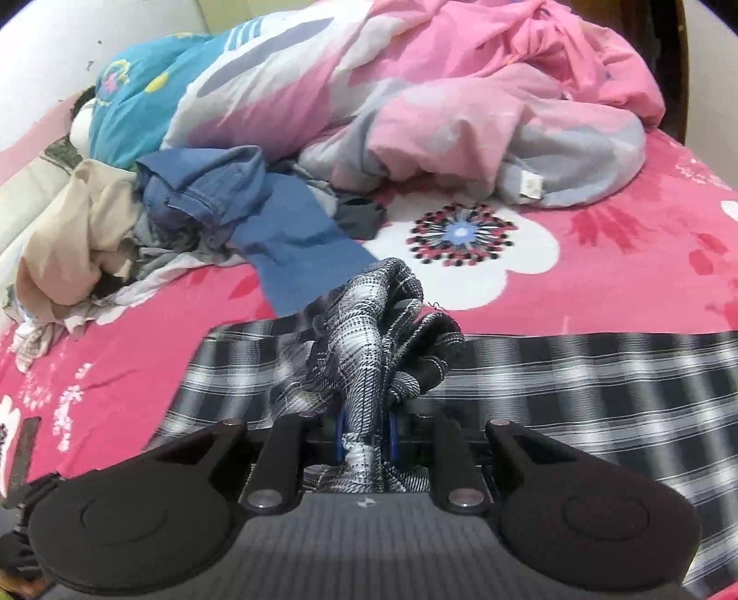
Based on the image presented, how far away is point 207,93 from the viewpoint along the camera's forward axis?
1.386 ft

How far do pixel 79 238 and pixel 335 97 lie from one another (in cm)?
47.6

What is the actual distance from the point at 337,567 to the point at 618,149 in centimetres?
56.7

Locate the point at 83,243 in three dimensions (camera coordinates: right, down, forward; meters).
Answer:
(-0.466, -0.119, 0.413)

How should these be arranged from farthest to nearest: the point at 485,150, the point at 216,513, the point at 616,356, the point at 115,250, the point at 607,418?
1. the point at 115,250
2. the point at 485,150
3. the point at 616,356
4. the point at 607,418
5. the point at 216,513

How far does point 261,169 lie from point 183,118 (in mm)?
187

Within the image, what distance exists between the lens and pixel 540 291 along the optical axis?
30.8 centimetres

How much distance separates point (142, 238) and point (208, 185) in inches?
7.14

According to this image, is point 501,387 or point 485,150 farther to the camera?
point 485,150

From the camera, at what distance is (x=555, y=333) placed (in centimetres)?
27.0

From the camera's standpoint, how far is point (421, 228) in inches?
16.55

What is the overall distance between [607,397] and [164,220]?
1.989 feet

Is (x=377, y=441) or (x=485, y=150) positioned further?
(x=485, y=150)

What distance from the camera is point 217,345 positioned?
0.34 m

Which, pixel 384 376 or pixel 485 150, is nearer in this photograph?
pixel 384 376

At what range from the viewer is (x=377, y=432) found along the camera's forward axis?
9.7 centimetres

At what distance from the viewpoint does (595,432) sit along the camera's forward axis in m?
0.19

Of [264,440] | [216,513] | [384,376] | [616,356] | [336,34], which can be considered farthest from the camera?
[336,34]

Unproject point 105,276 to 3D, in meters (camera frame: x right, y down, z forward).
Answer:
(-0.490, -0.075, 0.506)

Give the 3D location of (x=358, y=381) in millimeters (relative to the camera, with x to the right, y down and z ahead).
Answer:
(-3, 20, 106)

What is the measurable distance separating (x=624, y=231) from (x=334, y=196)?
0.41 meters

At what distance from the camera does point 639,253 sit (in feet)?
1.00

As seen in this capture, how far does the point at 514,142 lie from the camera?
37.2cm
